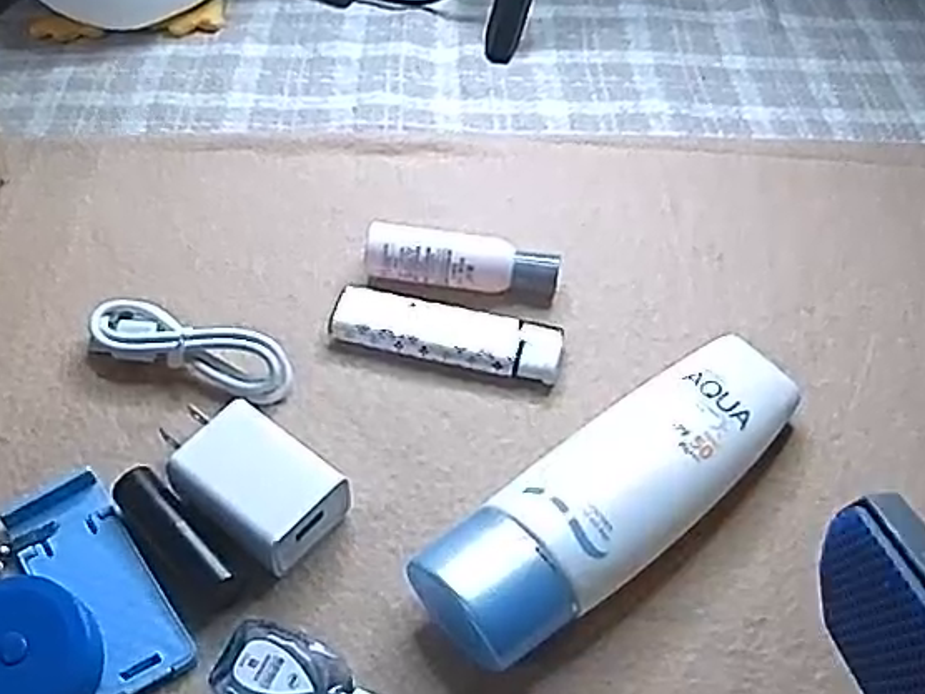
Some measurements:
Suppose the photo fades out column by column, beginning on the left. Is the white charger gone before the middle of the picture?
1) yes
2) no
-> 1)
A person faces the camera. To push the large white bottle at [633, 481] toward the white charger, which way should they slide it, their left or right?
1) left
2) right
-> 2)
